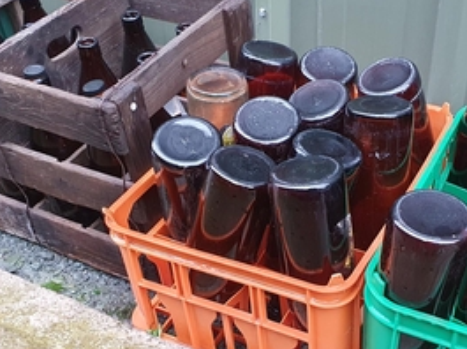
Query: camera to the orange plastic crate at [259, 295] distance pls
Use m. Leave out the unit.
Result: 0.939
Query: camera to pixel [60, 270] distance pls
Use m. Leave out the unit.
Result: 1.286
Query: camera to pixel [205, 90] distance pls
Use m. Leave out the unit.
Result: 1.056
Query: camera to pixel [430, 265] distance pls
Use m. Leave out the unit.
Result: 0.838
